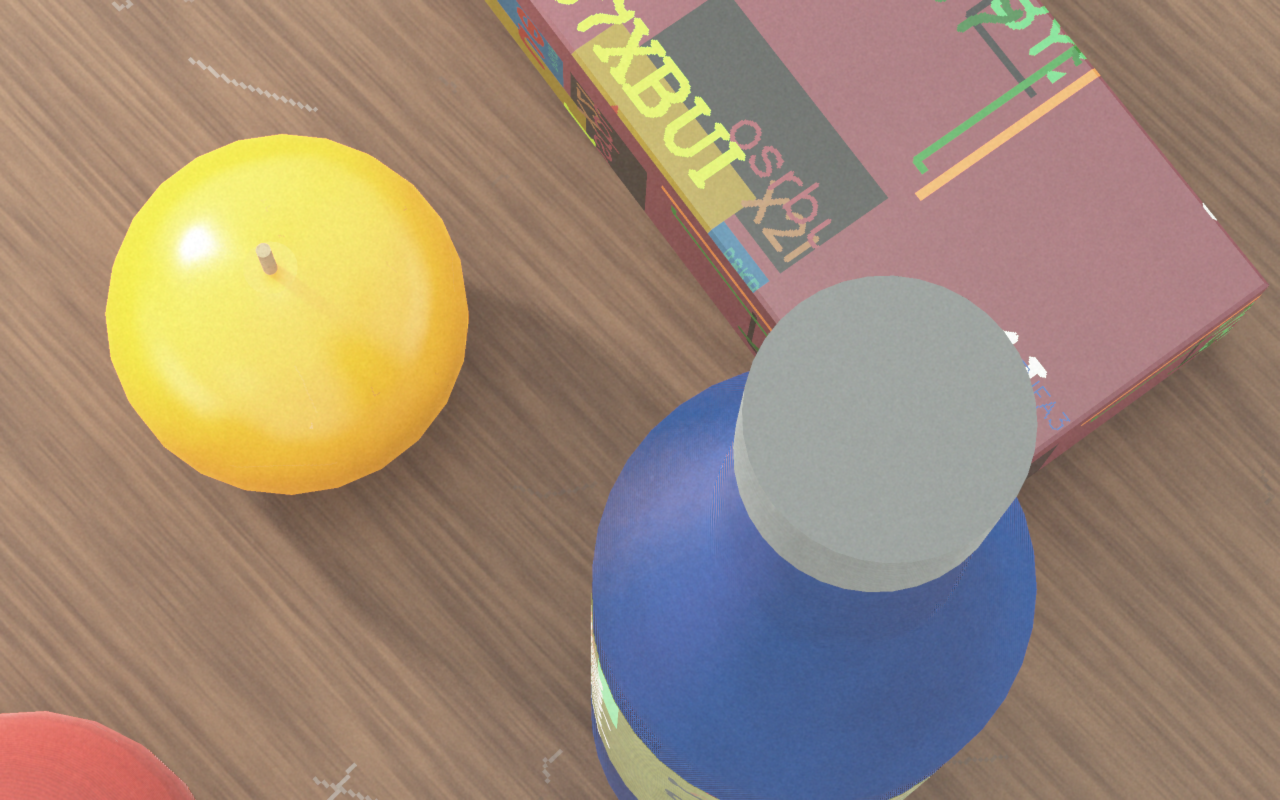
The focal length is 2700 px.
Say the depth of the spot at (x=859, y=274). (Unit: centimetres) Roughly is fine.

~48 cm

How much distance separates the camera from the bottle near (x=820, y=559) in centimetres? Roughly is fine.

~28 cm

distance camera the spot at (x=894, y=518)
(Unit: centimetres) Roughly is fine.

~27 cm

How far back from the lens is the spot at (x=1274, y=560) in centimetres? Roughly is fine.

~51 cm

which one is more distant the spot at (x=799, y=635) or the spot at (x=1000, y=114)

the spot at (x=1000, y=114)

